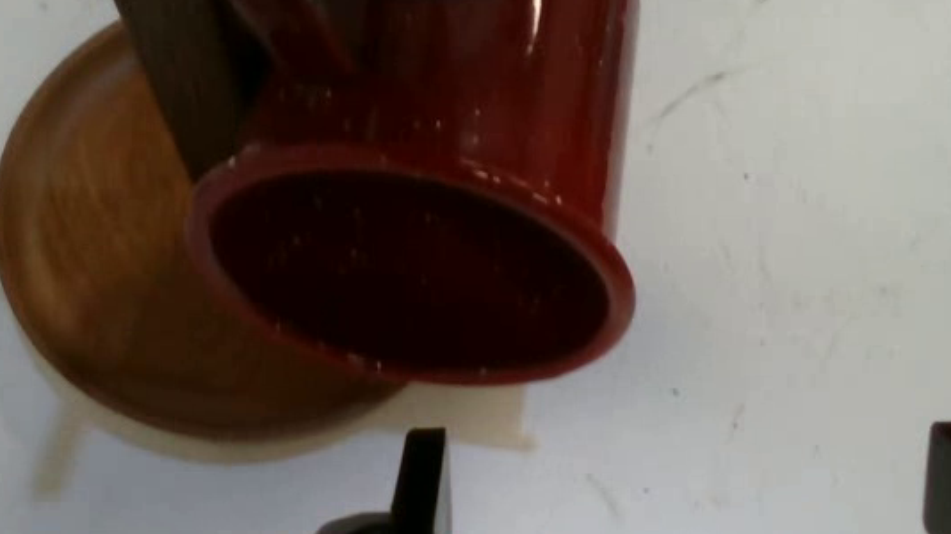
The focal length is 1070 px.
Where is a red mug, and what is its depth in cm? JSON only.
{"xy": [406, 219], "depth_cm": 29.3}
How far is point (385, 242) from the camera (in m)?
0.289
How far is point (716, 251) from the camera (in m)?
0.337
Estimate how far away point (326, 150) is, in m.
0.203
